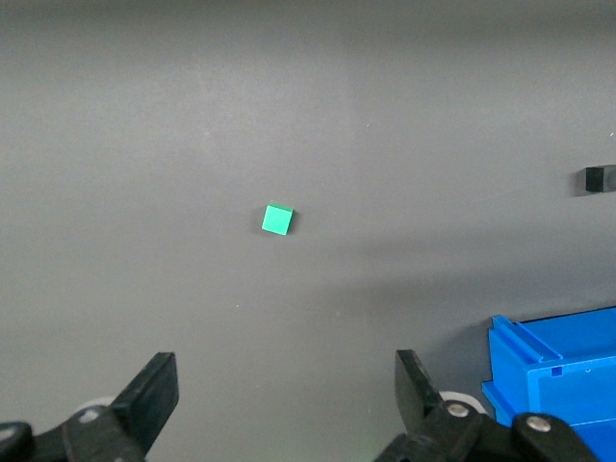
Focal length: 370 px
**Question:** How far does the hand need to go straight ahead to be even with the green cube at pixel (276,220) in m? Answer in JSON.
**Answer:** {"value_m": 0.397}

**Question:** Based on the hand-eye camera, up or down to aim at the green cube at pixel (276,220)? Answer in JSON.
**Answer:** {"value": "up"}

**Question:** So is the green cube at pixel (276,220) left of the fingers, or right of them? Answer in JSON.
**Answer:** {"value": "left"}

